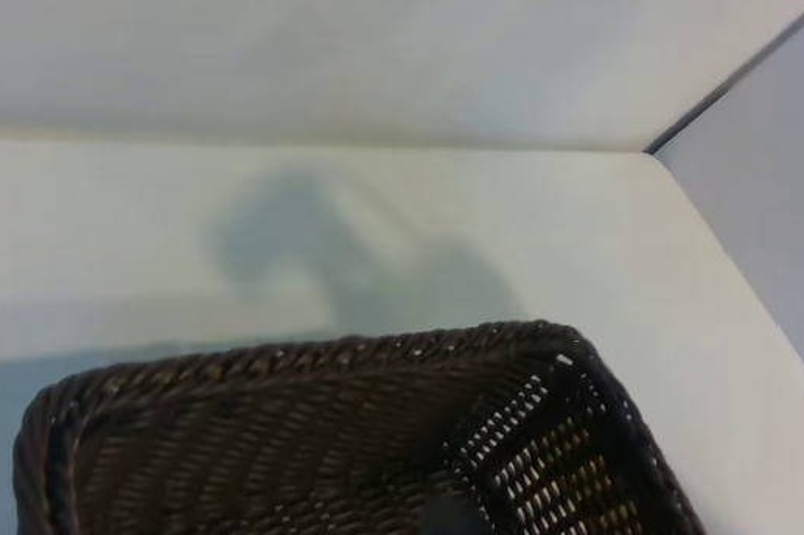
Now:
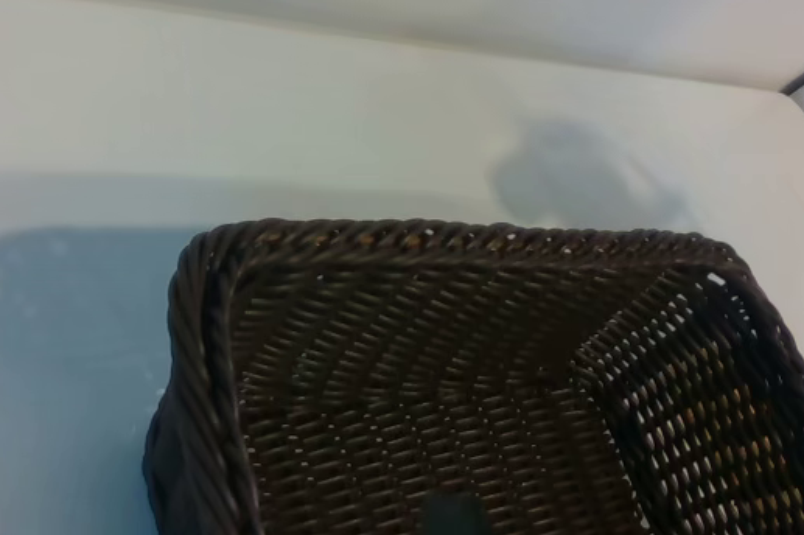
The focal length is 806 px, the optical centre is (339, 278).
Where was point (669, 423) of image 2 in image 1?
[536, 497]
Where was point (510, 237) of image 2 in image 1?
[360, 347]
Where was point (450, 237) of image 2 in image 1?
[299, 355]
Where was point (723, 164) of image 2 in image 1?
[592, 228]
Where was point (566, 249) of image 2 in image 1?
[416, 351]
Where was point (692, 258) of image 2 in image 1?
[538, 345]
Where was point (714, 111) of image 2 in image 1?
[582, 177]
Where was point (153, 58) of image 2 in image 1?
[20, 187]
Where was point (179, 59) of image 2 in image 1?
[48, 185]
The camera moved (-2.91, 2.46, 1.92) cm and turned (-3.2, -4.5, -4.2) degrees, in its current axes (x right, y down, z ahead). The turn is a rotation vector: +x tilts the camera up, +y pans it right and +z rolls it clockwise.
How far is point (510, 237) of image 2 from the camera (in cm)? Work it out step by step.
Match in image 1: (360, 347)
Lens distortion: small
Without the rotation = (360, 347) rotated by (3.2, 4.5, 4.2) degrees = (420, 306)
Parallax in x = 420 - 510 = -90 px
Pixels from centre = 420 - 339 = 81 px
Depth = (focal length * move right - pixels from centre * move ahead) / parallax = (806 * (-2.91) - 81 * 1.92) / (-90) = (-2345.46 - 155.52) / (-90) = -2500.98 / (-90) = 27.8 cm
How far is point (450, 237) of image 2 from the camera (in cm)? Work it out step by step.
Match in image 1: (299, 355)
Lens distortion: small
Without the rotation = (299, 355) rotated by (3.2, 4.5, 4.2) degrees = (358, 309)
Parallax in x = 358 - 450 = -92 px
Pixels from centre = 358 - 339 = 19 px
Depth = (focal length * move right - pixels from centre * move ahead) / parallax = (806 * (-2.91) - 19 * 1.92) / (-92) = (-2345.46 - 36.48) / (-92) = -2381.94 / (-92) = 25.9 cm
